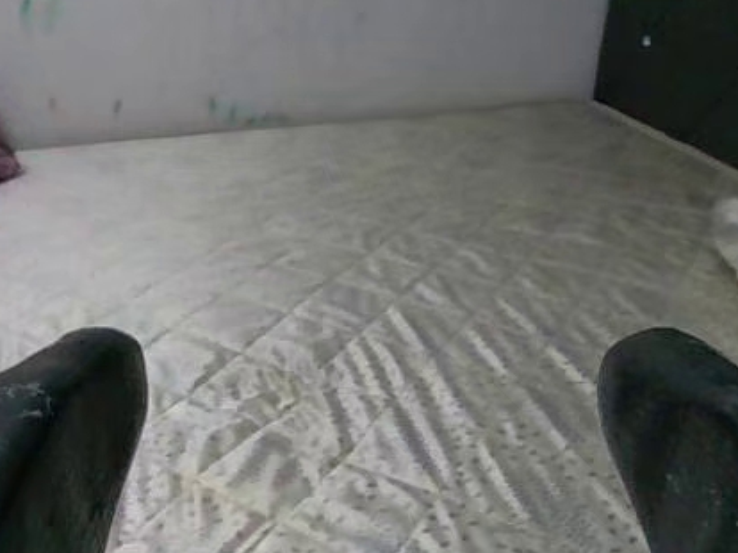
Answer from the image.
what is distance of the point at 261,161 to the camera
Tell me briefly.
The camera sees the point at 261,161 at a depth of 127.4 cm.
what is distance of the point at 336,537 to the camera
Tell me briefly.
The camera sees the point at 336,537 at a depth of 55.4 cm.
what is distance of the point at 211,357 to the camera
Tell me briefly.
The camera sees the point at 211,357 at a depth of 76.0 cm.
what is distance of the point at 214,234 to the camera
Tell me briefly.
The camera sees the point at 214,234 at a depth of 102.0 cm.
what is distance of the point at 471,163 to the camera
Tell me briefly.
The camera sees the point at 471,163 at a depth of 128.5 cm.
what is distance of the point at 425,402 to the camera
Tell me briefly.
The camera sees the point at 425,402 at a depth of 70.4 cm.
